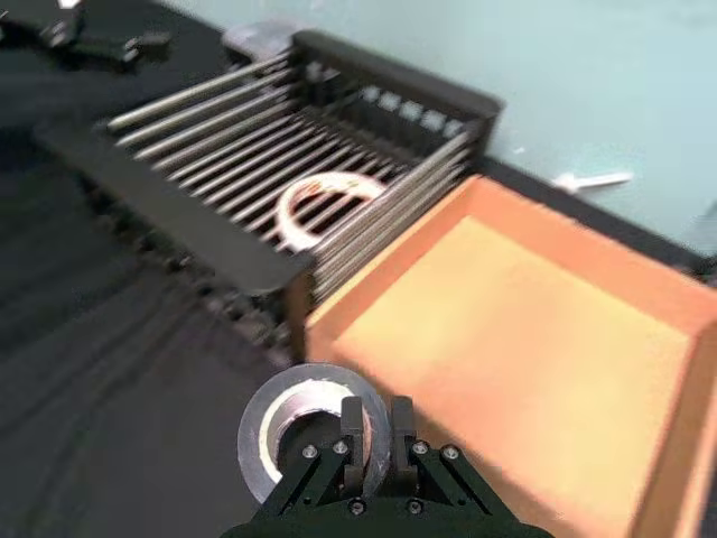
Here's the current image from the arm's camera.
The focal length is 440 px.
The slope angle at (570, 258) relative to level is 84°.
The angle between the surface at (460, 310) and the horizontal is 0°.
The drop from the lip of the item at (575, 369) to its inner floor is 37mm.
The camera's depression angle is 46°.
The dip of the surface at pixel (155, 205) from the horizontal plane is 3°.
